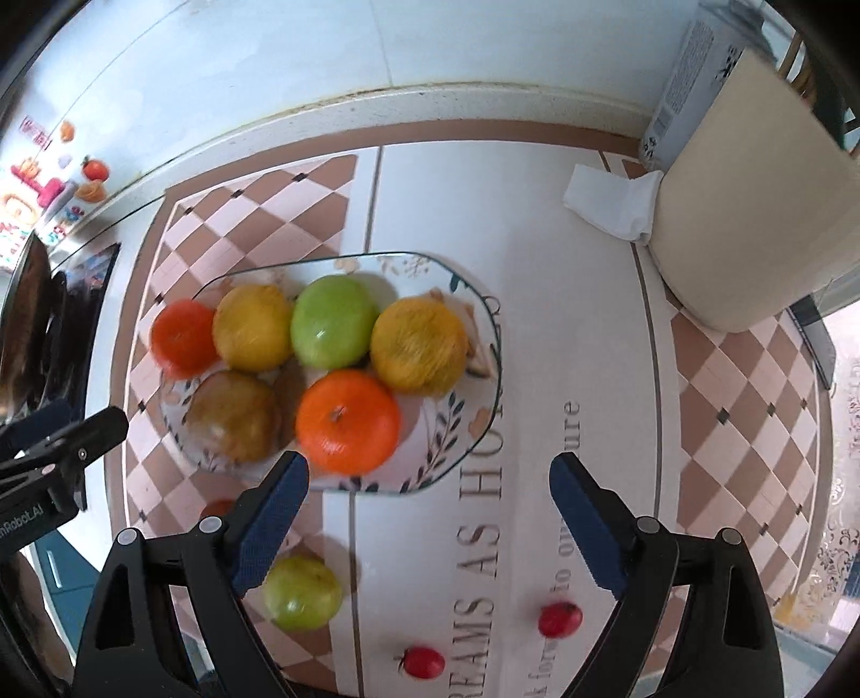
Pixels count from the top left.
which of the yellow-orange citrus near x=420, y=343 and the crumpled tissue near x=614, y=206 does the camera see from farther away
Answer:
the crumpled tissue
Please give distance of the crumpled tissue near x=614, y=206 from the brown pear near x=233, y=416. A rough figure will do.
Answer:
13 in
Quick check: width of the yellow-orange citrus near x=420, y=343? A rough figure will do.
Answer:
2 in
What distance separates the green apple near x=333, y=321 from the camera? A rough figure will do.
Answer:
7 in
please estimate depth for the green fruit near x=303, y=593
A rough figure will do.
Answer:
6 in
